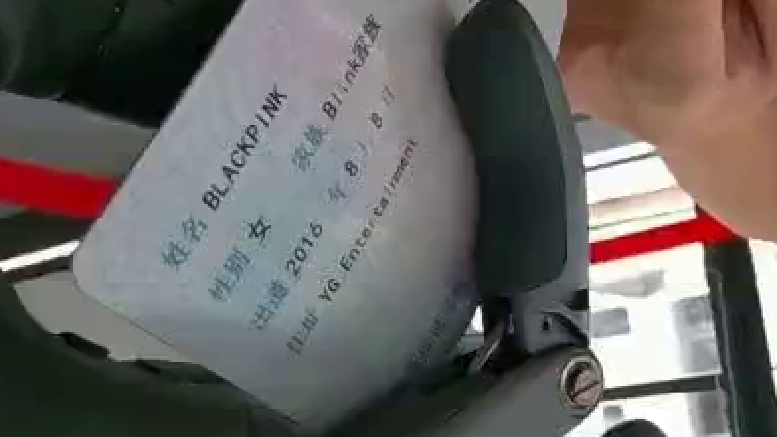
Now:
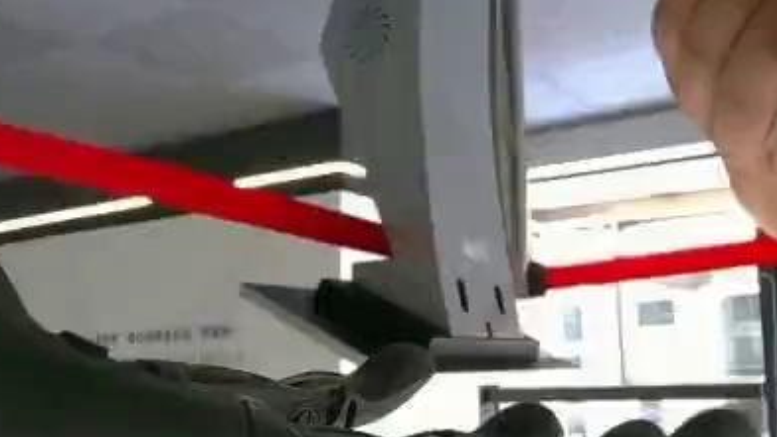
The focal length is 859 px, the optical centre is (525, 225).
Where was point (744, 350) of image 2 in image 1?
[699, 352]
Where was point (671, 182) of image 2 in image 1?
[615, 193]
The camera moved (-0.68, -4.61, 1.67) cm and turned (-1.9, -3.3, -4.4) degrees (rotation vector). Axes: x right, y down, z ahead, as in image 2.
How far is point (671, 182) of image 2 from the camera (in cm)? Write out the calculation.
Same point in image 1: (615, 193)
Lens distortion: small
Corrected for the turn = (615, 193) rotated by (1.9, 3.3, 4.4) degrees = (669, 173)
Disparity in y = 173 − 182 = -9 px, too small to triangulate
Depth ≈ 370.9 cm
